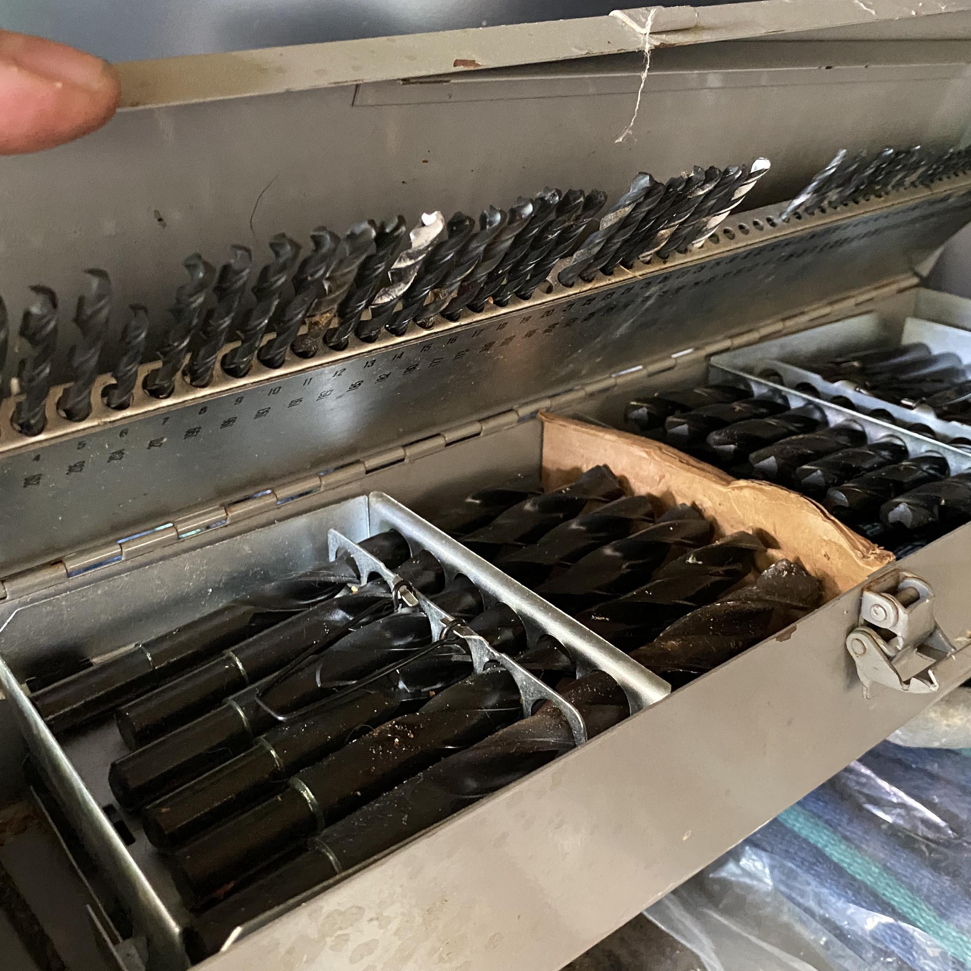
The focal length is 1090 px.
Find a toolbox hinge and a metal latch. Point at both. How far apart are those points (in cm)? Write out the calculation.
Toolbox hinge: at (334, 478), depth ≈ 31.8 cm
Metal latch: at (907, 639), depth ≈ 26.8 cm
Difference across the image ≈ 15.2 cm
Depth difference = 31.8 - 26.8 = 5.0 cm
Straight-line distance = sqrt(difference across the image^2 + depth difference^2) = sqrt(15.2^2 + 5.0^2) = 16.0 cm
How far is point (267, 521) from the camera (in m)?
0.307
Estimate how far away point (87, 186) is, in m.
0.238
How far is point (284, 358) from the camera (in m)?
0.266
